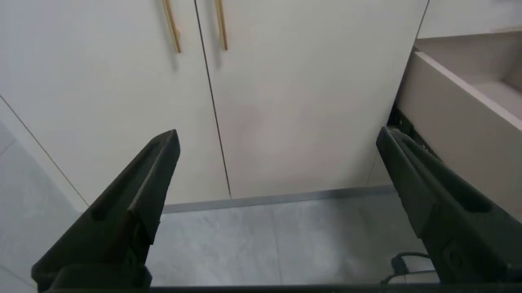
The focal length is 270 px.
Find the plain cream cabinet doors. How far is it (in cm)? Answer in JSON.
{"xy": [310, 97], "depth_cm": 56.5}
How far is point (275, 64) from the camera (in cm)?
50.8
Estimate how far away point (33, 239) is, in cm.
58.9
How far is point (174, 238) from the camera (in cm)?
78.6
